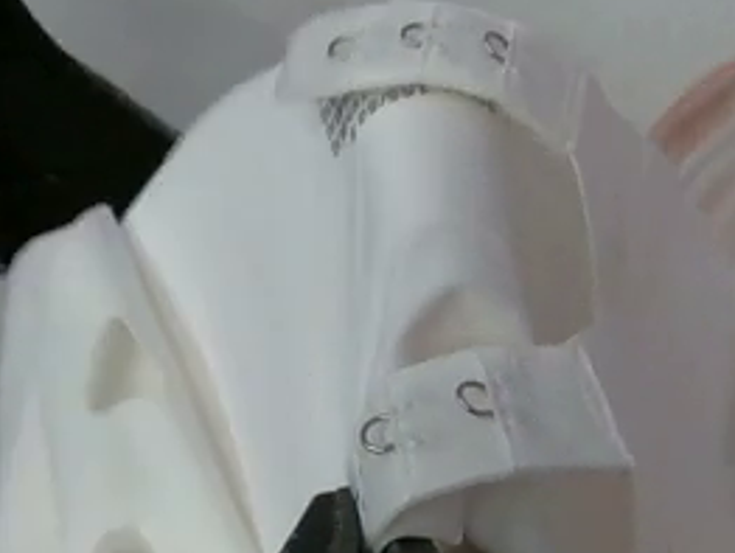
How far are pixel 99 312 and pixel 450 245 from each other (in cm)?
6.8

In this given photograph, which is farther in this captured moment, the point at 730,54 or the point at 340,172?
the point at 730,54

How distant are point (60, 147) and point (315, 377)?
0.190 metres

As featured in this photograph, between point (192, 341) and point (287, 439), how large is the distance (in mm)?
28

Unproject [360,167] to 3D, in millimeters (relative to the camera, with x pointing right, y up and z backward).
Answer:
(-1, 15, -156)

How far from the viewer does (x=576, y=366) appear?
136mm

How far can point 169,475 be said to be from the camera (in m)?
0.165

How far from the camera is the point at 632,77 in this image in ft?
1.348

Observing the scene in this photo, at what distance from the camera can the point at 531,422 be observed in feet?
0.422

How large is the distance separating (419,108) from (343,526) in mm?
63

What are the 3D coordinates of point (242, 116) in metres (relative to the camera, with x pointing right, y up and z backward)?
(-0.020, 0.025, -0.175)

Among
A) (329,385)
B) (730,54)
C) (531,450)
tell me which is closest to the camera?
(531,450)

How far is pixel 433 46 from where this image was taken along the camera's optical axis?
16.3 centimetres

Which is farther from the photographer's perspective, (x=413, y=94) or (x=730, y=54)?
(x=730, y=54)

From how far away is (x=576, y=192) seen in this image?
0.165m

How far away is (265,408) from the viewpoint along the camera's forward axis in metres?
0.158

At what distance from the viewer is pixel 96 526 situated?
0.563 feet

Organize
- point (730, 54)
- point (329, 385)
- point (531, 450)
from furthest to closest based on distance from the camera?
point (730, 54), point (329, 385), point (531, 450)

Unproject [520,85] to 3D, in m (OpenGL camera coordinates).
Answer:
(0.023, 0.028, -0.165)

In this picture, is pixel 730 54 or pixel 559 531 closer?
pixel 559 531

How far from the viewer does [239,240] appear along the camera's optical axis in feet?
0.556

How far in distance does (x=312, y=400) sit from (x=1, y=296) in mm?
450
